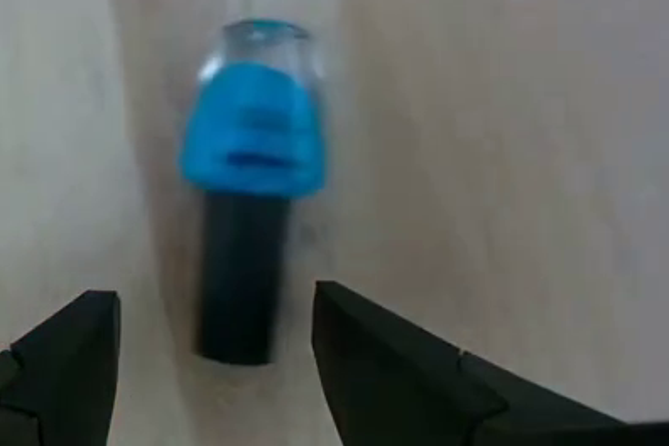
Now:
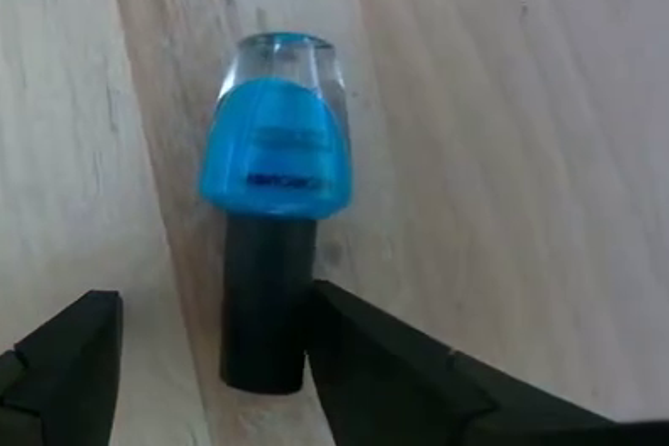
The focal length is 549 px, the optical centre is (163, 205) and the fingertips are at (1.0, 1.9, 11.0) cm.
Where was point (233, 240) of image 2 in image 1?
[212, 217]
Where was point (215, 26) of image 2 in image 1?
[202, 13]
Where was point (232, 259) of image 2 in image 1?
[210, 235]
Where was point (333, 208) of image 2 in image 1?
[309, 188]
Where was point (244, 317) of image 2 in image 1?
[220, 291]
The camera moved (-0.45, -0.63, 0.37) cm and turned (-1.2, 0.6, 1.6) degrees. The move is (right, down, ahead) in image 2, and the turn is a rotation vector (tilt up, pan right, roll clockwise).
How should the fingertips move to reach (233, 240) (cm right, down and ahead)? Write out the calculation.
Match in image 1: (212, 217)
Lens distortion: small
Without the rotation = (212, 217) rotated by (1.2, -0.6, -1.6) degrees = (206, 204)
Disparity in y = 204 - 240 = -36 px
Pixels from centre = 204 - 205 = -1 px
Depth = (focal length * move down - pixels from centre * move ahead) / disparity = (549 * (-0.63) - (-1) * 0.37) / (-36) = (-345.87 - (-0.37)) / (-36) = -345.5 / (-36) = 9.6 cm
Right of the camera = (x - centre x) * depth / focal length = (233 - 163) * 9.6 / 549 = 1.2 cm
Down from the camera = (y - centre y) * depth / focal length = (240 - 205) * 9.6 / 549 = 0.6 cm
Offset = (right, down, depth) - fingertips = (1.2, 0.6, 9.6) - (1.0, 1.9, 11.0) = (0.2, -1.3, -1.4) cm
Would the fingertips close on that exact spot? maybe
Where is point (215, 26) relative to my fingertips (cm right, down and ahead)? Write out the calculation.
Match in image 1: (202, 13)
Lens distortion: small
Without the rotation = (202, 13) rotated by (1.2, -0.6, -1.6) degrees = (191, -1)
Disparity in y = -1 - 26 = -27 px
Pixels from centre = -1 - 205 = -206 px
Depth = (focal length * move down - pixels from centre * move ahead) / disparity = (549 * (-0.63) - (-206) * 0.37) / (-27) = (-345.87 - (-76.22)) / (-27) = -269.65 / (-27) = 10.0 cm
Right of the camera = (x - centre x) * depth / focal length = (215 - 163) * 10.0 / 549 = 0.9 cm
Down from the camera = (y - centre y) * depth / focal length = (26 - 205) * 10.0 / 549 = -3.3 cm
Offset = (right, down, depth) - fingertips = (0.9, -3.3, 10.0) - (1.0, 1.9, 11.0) = (-0.1, -5.2, -1.0) cm
Would the fingertips close on that exact spot? no
